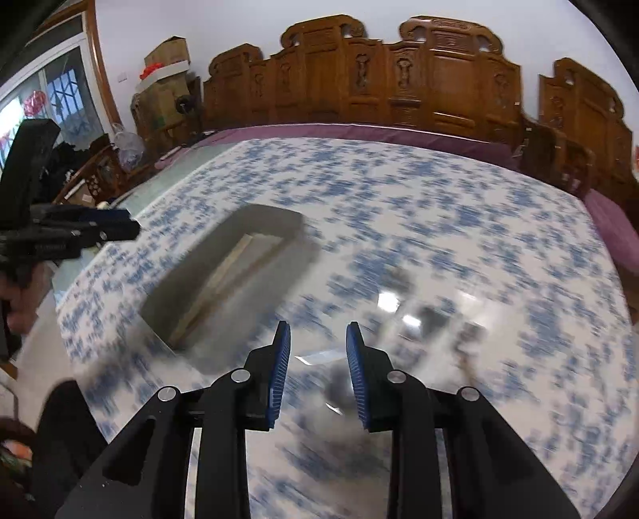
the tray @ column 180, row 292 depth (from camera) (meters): 0.278
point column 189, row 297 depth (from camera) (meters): 0.292
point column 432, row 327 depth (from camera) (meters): 0.225
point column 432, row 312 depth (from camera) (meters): 0.237
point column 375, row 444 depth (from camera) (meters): 0.160
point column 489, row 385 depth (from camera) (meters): 0.170
